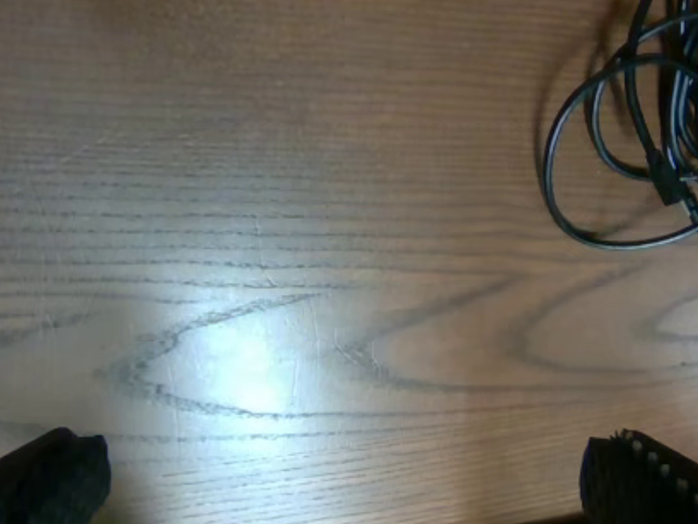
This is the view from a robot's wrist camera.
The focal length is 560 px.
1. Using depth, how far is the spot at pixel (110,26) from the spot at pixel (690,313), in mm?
Approximately 360 millimetres.
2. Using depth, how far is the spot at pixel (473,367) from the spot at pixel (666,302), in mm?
Approximately 133 millimetres.
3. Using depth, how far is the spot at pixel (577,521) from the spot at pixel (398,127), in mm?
Approximately 329 millimetres.
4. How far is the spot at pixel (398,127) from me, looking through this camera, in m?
Approximately 0.249 metres.
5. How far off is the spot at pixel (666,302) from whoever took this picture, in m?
About 0.342 metres from the camera.
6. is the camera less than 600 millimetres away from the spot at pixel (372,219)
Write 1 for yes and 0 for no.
1
